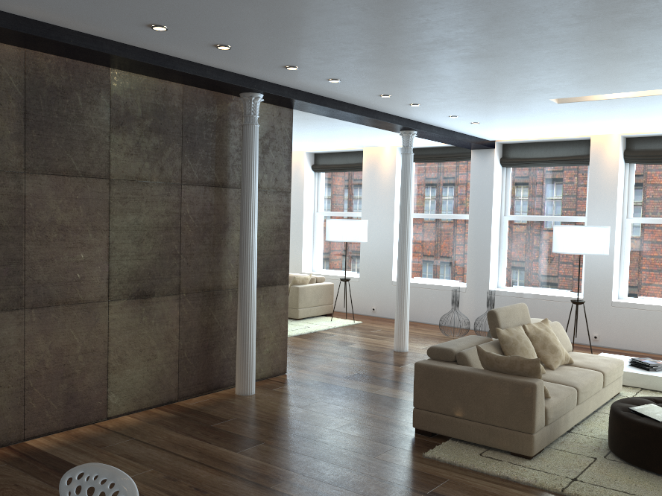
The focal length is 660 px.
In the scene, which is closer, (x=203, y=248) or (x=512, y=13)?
(x=512, y=13)

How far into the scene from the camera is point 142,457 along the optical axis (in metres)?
4.65

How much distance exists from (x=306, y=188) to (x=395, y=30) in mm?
8404

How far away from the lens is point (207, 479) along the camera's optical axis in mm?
4306

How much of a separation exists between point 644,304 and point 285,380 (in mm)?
5275

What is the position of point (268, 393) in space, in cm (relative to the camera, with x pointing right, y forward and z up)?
(-62, 646, -143)

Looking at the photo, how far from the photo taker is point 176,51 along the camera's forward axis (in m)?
5.12

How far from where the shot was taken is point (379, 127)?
837 cm

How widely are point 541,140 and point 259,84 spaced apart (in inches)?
218

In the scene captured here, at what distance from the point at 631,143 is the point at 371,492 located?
7.32 m

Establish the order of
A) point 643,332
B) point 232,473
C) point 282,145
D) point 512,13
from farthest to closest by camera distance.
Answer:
point 643,332 → point 282,145 → point 232,473 → point 512,13

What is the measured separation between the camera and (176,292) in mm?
5983

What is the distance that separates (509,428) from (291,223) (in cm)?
851

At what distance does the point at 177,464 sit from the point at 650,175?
7823mm

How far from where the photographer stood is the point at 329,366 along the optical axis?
25.3 feet

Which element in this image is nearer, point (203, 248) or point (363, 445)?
point (363, 445)

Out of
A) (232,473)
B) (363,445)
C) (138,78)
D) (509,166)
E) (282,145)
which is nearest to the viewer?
(232,473)

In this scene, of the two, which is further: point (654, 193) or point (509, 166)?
point (509, 166)

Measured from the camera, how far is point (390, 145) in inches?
443

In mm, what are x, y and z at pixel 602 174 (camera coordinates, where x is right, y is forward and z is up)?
(3847, 9461, 1039)

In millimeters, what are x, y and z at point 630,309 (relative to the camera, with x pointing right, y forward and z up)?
(4156, 9270, -855)

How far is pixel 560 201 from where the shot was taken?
401 inches

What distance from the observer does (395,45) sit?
483 centimetres
